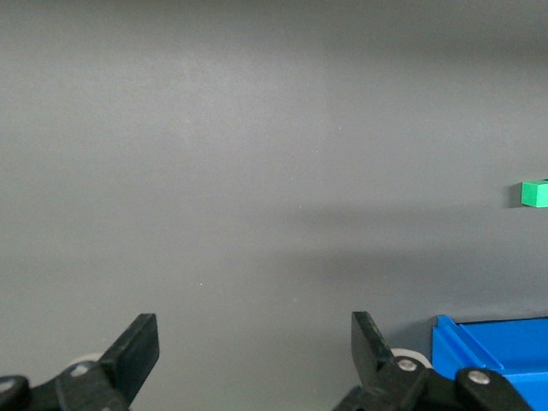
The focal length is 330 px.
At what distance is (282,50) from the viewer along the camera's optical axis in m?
0.487

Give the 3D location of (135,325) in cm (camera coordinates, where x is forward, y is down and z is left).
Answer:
(13.7, 4.8, 5.8)

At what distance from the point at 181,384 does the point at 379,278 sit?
0.400m

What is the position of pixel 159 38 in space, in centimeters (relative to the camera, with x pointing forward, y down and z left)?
(48.5, -25.1, 17.2)

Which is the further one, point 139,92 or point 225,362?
point 225,362

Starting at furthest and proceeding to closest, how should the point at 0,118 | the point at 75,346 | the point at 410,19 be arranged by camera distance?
the point at 75,346 > the point at 0,118 > the point at 410,19

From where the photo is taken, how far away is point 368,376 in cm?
12.1

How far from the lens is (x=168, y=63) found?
49.2 centimetres

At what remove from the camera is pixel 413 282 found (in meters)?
0.554

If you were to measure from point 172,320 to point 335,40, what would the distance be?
521mm

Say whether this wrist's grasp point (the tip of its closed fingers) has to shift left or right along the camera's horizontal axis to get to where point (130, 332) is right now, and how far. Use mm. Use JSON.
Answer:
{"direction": "left", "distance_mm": 48}

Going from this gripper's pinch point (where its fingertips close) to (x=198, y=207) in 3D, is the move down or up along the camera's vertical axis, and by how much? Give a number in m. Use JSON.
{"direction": "up", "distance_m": 0.065}

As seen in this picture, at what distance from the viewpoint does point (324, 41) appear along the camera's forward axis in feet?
1.589

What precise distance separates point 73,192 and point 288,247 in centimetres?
35.9

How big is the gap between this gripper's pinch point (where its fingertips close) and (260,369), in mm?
479

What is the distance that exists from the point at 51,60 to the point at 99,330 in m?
0.444

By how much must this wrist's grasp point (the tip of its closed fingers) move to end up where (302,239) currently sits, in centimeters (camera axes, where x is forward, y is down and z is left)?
(37.8, -1.3, -5.3)

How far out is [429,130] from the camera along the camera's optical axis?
1.666 feet

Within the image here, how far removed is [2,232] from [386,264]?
637 millimetres

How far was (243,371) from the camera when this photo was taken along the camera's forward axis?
58.9 centimetres

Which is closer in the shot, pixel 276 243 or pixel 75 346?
pixel 276 243

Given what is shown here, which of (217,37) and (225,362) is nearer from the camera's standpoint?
(217,37)

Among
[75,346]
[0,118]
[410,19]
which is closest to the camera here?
[410,19]

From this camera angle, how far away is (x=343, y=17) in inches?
18.79

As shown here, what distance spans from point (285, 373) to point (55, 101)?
0.586 metres

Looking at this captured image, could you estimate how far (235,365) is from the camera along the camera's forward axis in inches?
23.09

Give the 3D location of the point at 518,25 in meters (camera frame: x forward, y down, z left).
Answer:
(0.477, -0.266, -0.350)
